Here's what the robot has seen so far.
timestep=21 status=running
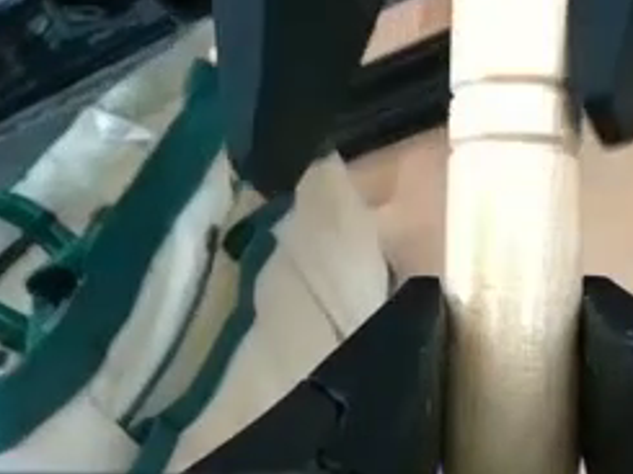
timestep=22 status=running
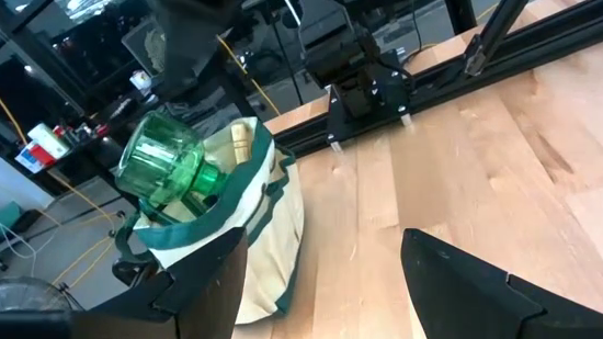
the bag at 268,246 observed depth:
33.3 centimetres
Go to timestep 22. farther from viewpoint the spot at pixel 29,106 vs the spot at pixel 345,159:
The spot at pixel 29,106
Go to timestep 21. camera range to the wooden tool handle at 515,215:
10.1 centimetres
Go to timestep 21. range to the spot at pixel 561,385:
9.8 centimetres
